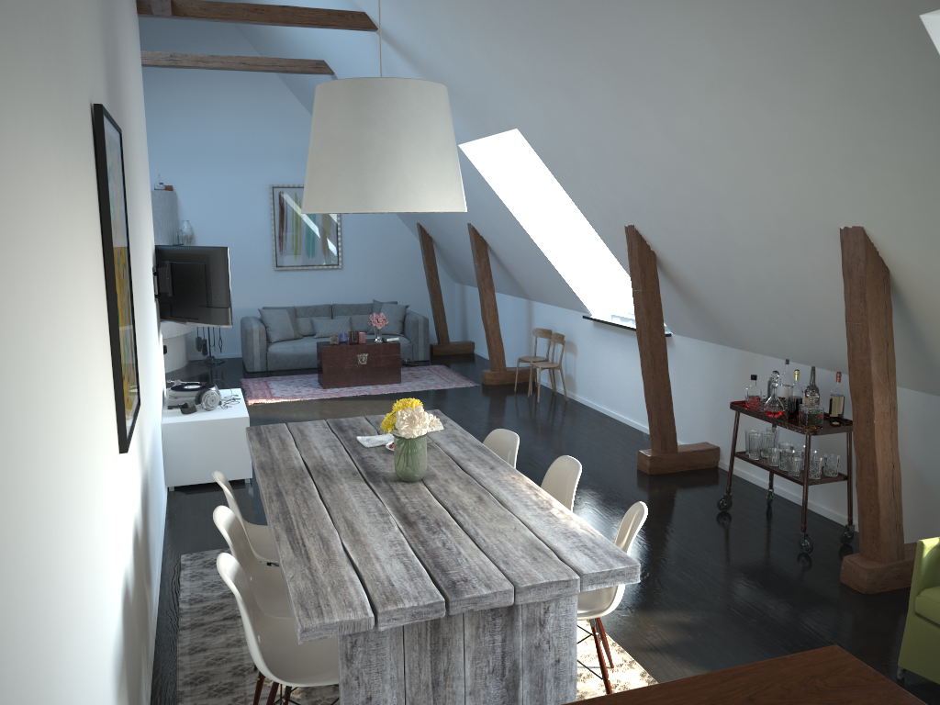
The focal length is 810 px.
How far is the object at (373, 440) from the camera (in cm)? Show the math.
Endpoints: (357, 440), (393, 437)
Physical size ≈ 18.9 cm
Size in the image = √((393 - 357)² + (440 - 437)²) = 36 px
Distance = focal length × physical size / size in the image = 810 × 18.9 / 36 = 425.2 cm
